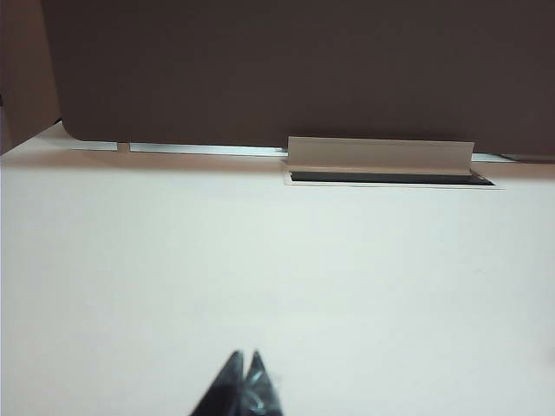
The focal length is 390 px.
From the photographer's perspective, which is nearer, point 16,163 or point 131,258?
point 131,258

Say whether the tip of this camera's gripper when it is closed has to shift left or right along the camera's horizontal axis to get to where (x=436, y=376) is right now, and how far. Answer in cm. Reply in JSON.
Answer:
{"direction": "right", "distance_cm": 12.9}

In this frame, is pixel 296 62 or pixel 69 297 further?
pixel 296 62

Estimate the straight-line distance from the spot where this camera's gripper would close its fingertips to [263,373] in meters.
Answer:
0.230

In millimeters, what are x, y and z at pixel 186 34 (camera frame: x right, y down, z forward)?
(-167, -297, 673)

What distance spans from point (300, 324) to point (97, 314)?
0.182 m

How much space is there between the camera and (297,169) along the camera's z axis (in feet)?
2.409

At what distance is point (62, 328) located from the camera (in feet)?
1.105

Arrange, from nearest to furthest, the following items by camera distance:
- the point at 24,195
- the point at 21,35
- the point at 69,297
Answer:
1. the point at 69,297
2. the point at 24,195
3. the point at 21,35

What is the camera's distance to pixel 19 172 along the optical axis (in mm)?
643

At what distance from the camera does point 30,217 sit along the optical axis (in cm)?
51.0

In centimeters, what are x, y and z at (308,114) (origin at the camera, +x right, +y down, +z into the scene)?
(4.5, -18.0, 75.0)

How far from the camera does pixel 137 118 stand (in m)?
0.735

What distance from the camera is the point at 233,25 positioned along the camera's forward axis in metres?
0.669

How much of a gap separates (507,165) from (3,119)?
4.364 ft

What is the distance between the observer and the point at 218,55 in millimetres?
691

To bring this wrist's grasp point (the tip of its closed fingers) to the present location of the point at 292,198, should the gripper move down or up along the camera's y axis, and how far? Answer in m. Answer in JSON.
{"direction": "up", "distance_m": 0.055}

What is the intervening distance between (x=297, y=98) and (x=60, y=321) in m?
0.540

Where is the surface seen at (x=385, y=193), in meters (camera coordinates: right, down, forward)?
(0.167, -0.025, 0.653)

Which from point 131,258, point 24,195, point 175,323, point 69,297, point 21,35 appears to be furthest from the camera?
point 21,35

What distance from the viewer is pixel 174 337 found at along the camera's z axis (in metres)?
0.335

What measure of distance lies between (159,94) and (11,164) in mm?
278

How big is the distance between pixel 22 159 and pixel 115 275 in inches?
17.23

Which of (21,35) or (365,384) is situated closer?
(365,384)

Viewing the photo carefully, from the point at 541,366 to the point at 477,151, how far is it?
0.578 meters

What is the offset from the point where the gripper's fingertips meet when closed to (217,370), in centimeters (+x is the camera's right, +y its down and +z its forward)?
(-4.3, 8.7, 21.1)

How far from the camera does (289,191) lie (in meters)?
0.634
